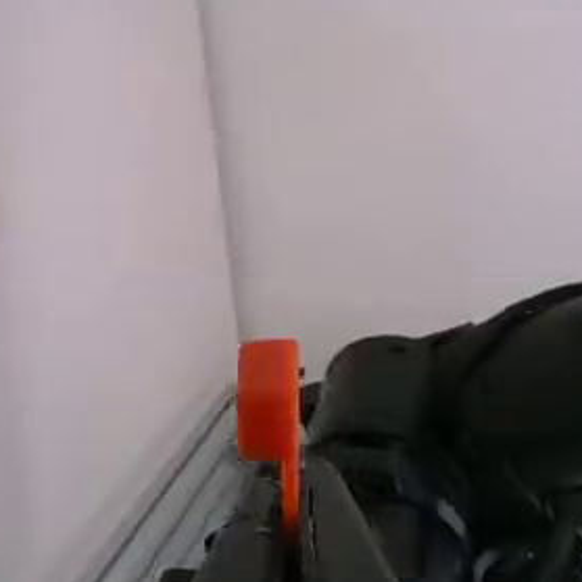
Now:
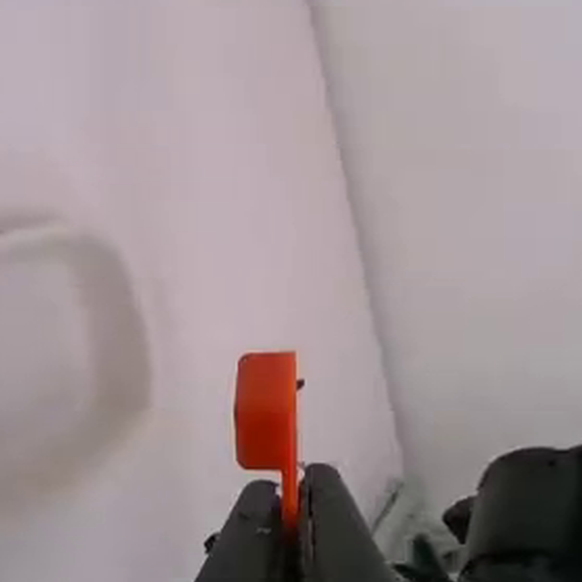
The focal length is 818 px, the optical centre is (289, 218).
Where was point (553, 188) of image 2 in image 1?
[410, 113]
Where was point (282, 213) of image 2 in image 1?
[135, 110]
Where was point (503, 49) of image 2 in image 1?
out of view
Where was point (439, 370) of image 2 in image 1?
[281, 282]
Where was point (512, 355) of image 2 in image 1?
[353, 273]
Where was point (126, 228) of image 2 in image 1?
out of view
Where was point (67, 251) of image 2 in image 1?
out of view
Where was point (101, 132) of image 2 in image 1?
out of view
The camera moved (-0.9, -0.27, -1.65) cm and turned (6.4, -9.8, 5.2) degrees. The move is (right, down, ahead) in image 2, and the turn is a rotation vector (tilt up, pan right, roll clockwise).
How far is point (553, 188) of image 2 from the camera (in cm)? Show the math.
In image 1: (410, 113)
Lens distortion: small
Without the rotation = (410, 113) rotated by (-6.4, 9.8, -5.2) degrees = (550, 185)
Disparity in x = 550 - 553 = -3 px, too small to triangulate
Estimated depth ≈ 92.3 cm
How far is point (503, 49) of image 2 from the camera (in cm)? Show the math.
In image 1: out of view, so can't triangulate
Estimated depth ≈ 92.2 cm
